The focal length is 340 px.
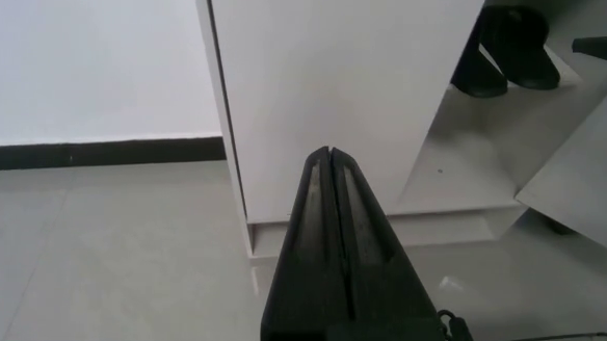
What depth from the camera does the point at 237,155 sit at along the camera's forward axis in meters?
0.368

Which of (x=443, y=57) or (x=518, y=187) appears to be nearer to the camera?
(x=443, y=57)

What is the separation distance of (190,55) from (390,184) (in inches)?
14.20

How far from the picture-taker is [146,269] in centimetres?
55.5

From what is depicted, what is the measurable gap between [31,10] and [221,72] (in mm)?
376

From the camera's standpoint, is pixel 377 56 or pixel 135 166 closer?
pixel 377 56

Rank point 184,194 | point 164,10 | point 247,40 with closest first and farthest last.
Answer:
point 247,40
point 164,10
point 184,194

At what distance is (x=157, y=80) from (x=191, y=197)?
8.51 inches

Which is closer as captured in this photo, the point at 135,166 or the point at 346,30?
the point at 346,30

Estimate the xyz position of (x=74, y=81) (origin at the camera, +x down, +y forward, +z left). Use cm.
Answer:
(-14.3, 54.3, 37.0)

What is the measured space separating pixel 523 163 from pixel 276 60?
43.2cm

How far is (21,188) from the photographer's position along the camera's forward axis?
2.068ft

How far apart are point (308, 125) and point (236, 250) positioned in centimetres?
32.5

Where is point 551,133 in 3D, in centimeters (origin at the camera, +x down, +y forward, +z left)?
(-5.0, 46.0, -33.8)

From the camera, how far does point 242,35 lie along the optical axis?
268 millimetres

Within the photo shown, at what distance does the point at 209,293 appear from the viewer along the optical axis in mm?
538

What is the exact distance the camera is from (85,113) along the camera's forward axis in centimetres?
58.6

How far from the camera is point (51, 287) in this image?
532 mm

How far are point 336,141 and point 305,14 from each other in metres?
0.142

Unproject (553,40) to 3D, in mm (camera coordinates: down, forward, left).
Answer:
(-177, 458, -339)

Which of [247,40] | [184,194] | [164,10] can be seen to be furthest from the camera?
[184,194]

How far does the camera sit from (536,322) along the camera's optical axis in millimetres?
533

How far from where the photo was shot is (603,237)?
0.449m
